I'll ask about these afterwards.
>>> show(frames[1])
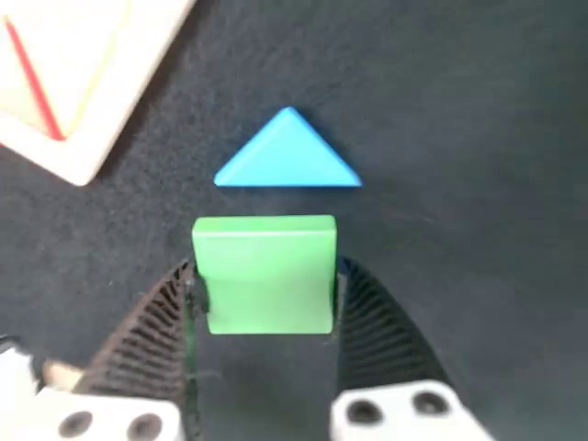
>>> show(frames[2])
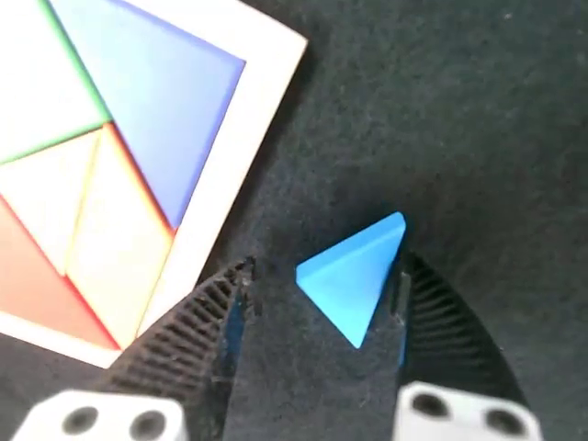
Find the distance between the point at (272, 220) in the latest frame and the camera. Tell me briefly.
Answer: 12.1 cm or so.
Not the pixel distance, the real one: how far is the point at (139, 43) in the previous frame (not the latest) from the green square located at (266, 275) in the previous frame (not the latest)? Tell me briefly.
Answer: About 8.0 cm apart.
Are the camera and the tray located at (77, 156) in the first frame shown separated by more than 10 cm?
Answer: Yes.
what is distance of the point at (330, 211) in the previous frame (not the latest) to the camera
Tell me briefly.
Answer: 16.0 cm.
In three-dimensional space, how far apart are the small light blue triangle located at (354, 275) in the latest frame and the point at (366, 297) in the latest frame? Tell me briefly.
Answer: ~0.9 cm
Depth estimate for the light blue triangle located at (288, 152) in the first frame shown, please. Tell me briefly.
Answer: About 14.1 cm.
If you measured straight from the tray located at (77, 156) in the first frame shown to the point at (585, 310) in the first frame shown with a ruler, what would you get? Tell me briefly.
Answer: Around 21.7 cm.
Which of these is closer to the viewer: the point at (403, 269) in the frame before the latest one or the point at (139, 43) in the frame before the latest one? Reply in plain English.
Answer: the point at (139, 43) in the frame before the latest one
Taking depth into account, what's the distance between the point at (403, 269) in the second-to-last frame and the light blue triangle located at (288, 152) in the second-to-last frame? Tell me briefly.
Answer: Just about 7.2 cm.
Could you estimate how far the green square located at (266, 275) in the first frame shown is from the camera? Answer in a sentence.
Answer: It's 12.2 cm away.
